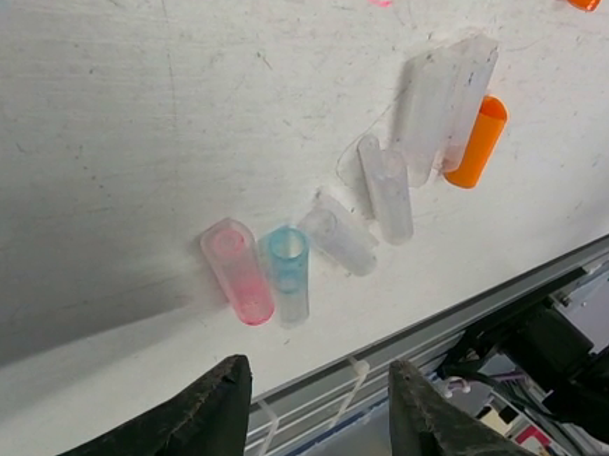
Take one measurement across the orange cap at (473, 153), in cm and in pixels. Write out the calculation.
Real size ≈ 3.0 cm
Edges: (457, 184), (500, 103)
Size in the image = √((500 − 457)² + (184 − 103)²) = 92 px
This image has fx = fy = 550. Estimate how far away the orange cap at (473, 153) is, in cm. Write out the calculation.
Distance = focal length × real size ÷ size in the image = 550 × 3.0 ÷ 92 = 17.9 cm
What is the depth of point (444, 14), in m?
0.135
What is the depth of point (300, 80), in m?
0.121
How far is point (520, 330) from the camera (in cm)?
48.5
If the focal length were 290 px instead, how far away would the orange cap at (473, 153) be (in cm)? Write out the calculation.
Distance = focal length × real size ÷ size in the image = 290 × 3.0 ÷ 92 = 9.5 cm
